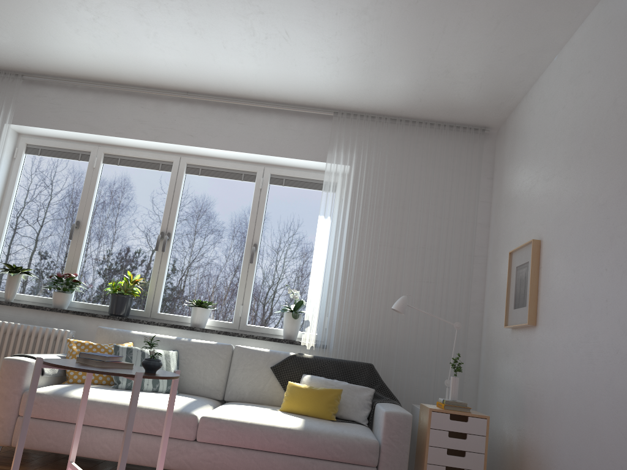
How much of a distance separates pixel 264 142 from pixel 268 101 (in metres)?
0.36

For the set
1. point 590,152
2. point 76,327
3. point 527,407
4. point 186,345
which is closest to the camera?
point 590,152

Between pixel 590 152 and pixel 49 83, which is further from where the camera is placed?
pixel 49 83

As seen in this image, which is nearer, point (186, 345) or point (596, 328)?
point (596, 328)

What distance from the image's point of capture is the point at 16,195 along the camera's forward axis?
486 centimetres

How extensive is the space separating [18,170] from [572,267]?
4553 millimetres

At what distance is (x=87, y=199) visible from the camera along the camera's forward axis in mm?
4802

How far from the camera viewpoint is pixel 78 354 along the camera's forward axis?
143 inches

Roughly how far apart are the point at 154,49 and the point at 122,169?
1.26 meters

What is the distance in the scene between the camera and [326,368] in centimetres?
392

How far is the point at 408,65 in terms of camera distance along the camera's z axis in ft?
12.5

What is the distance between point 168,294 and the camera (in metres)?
4.67

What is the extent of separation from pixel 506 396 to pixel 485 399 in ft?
1.49

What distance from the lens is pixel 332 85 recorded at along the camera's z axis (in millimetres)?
4226

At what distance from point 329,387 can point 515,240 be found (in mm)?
1645

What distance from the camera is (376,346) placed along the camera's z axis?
167 inches

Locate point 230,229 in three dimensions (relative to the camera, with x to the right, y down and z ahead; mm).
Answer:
(-729, -129, 4771)

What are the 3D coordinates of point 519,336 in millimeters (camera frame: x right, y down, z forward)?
(1318, 592, 3473)

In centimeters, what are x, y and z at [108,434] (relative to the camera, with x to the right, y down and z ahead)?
(-117, 109, 311)

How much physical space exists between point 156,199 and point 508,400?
3.29m

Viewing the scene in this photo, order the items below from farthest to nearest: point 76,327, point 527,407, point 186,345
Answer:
point 76,327 > point 186,345 > point 527,407

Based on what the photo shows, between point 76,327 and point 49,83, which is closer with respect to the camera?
point 76,327

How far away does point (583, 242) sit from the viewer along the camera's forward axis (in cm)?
275
